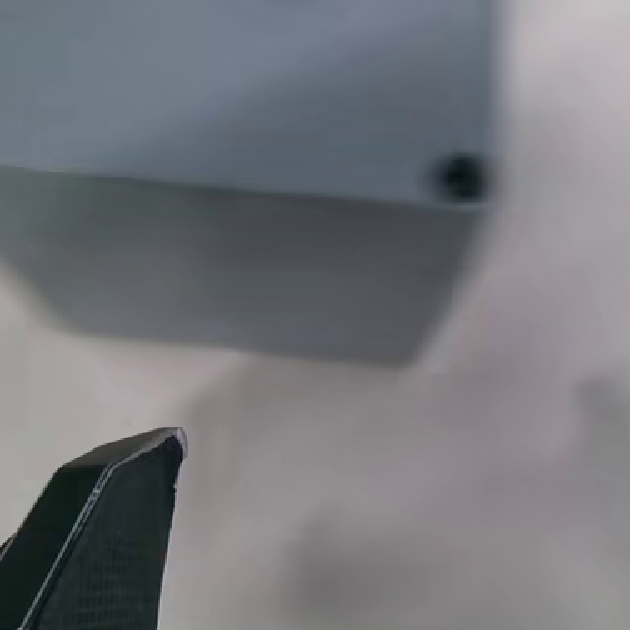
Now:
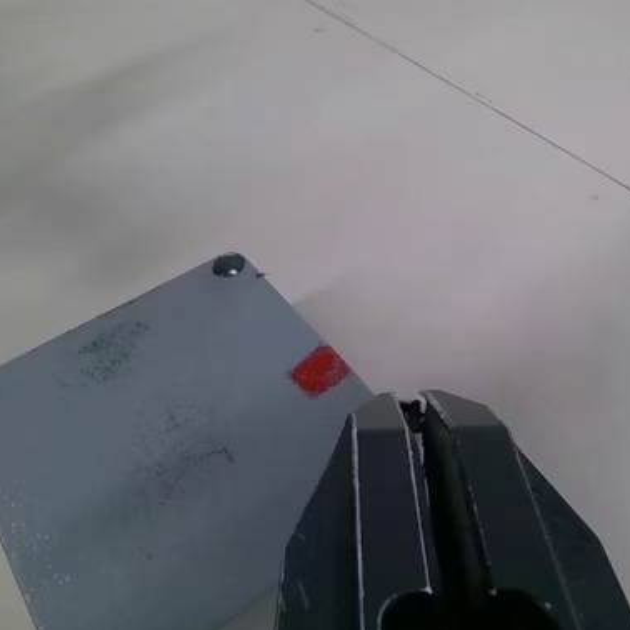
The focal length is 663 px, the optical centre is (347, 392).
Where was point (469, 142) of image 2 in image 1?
out of view
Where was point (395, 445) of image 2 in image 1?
on the gripper
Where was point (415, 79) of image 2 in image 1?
out of view
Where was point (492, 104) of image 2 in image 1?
out of view
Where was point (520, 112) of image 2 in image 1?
out of view
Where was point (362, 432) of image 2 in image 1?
on the gripper
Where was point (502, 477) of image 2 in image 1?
on the gripper
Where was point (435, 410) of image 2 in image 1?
on the gripper
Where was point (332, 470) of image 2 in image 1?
on the gripper
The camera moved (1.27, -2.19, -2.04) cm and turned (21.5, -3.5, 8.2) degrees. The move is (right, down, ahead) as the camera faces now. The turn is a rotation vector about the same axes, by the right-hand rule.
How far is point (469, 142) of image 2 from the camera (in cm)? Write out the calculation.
Same point in image 1: out of view, so can't triangulate
Depth by eye ~ 26.9 cm
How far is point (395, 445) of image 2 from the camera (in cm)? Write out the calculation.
Same point in image 1: it moves with the camera, so can't triangulate
Depth by eye ~ 7.9 cm
